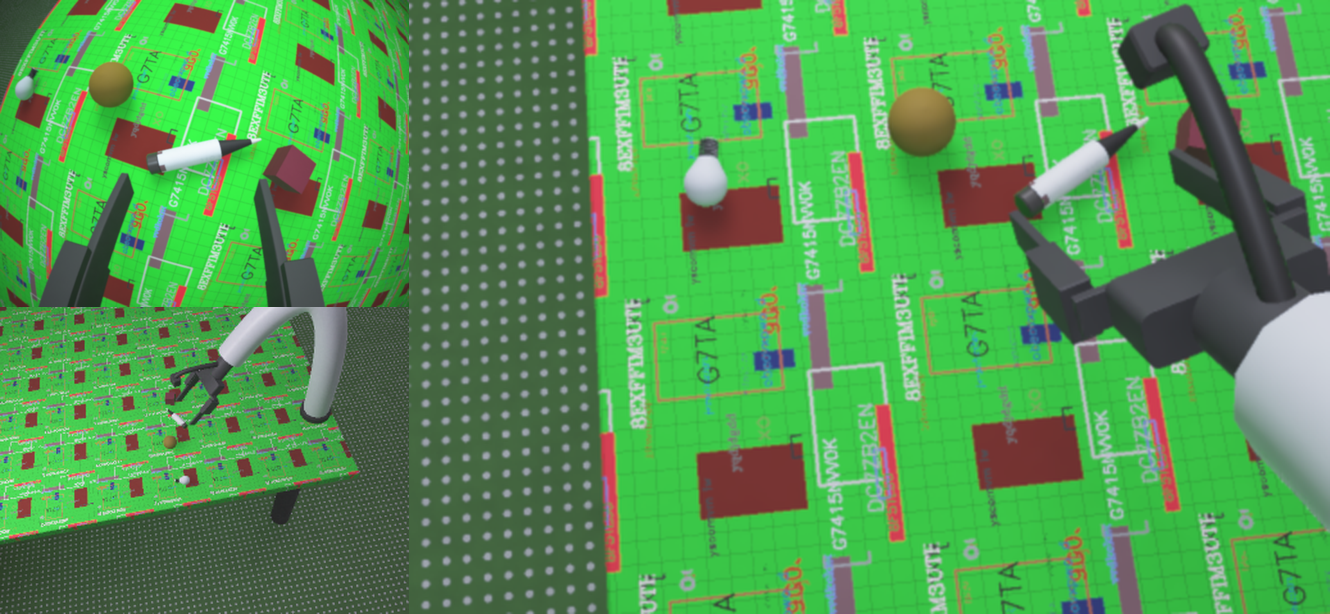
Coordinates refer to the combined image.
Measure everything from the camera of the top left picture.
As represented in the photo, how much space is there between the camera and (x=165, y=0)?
0.17 m

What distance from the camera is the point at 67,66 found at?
0.16m

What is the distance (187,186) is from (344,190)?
6.80 inches

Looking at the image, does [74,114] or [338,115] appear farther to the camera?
[338,115]

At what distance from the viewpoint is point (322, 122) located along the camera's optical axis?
0.571 feet

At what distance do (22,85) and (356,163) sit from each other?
393mm

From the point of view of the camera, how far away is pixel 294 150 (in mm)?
139

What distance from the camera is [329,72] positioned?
18.1 cm

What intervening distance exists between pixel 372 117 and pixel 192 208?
257 mm

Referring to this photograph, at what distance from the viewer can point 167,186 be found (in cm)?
15.8

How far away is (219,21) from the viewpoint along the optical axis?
17.4 centimetres

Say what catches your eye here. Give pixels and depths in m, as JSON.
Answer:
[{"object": "block", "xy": [290, 169], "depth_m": 0.137}, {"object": "ball", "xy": [111, 84], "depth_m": 0.124}, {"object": "bulb", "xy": [26, 86], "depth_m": 0.134}, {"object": "marker", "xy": [194, 154], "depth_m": 0.145}]

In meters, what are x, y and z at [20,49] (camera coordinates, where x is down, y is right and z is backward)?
(-0.931, -1.637, -0.932)

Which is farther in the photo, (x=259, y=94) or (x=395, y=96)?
(x=395, y=96)

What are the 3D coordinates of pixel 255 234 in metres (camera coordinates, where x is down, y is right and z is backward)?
(0.075, 0.047, -0.160)

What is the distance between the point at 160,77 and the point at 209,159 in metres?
0.09

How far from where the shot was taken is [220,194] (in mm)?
161
